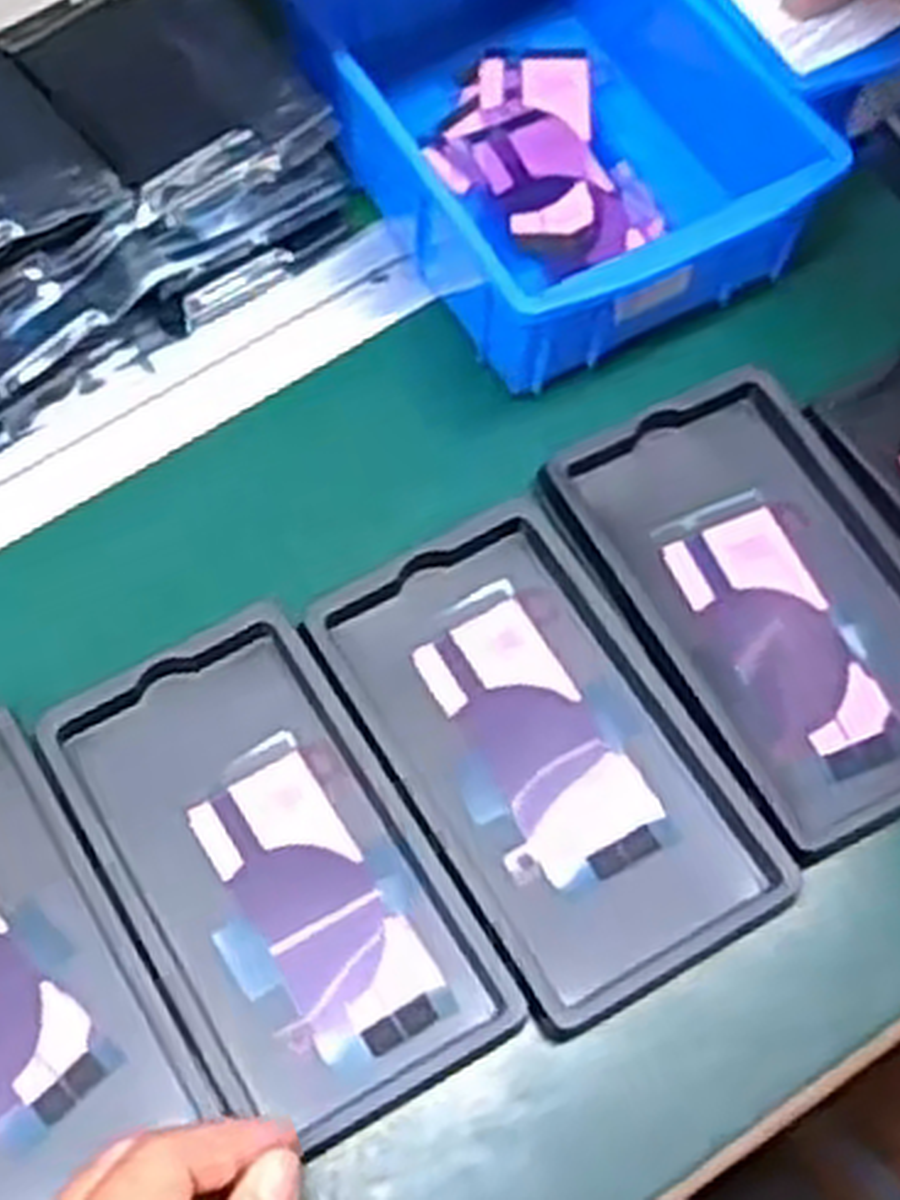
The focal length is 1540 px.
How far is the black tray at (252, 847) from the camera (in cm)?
48.8
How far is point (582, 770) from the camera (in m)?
0.495
